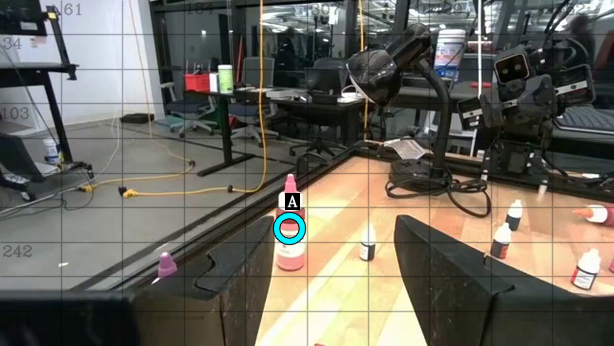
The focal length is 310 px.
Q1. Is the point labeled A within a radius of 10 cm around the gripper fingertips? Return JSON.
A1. {"estimate": false}

